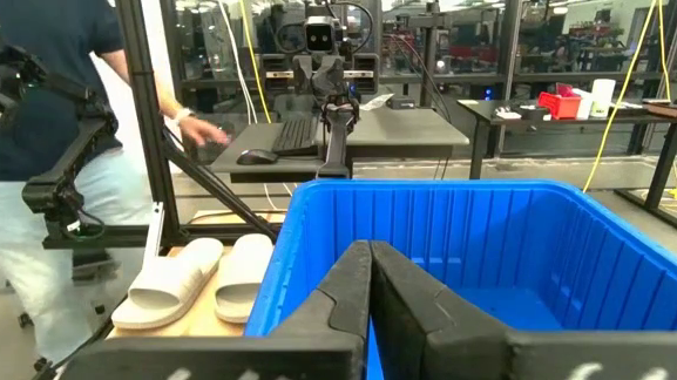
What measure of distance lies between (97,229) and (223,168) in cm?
38.1

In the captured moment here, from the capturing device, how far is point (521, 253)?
653 mm

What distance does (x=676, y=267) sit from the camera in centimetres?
39.6

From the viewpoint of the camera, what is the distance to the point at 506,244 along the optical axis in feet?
2.12

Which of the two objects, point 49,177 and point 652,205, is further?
point 652,205

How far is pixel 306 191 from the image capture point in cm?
59.1

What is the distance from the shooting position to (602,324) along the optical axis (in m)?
0.50

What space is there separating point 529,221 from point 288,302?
443 millimetres

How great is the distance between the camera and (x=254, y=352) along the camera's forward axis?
3.6 cm

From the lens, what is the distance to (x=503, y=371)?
0.04 metres

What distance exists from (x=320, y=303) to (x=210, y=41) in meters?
4.12

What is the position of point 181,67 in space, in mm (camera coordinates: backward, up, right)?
(-3786, 1222, -1569)

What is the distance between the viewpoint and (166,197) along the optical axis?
79.7 cm

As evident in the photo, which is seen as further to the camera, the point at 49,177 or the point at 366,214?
the point at 49,177

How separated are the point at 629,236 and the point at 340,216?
15.29 inches

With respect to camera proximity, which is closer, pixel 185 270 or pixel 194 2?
pixel 185 270

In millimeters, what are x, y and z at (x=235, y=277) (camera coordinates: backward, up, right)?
(-637, -146, -173)

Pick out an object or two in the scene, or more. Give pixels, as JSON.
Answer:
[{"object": "person", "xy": [25, 119]}]
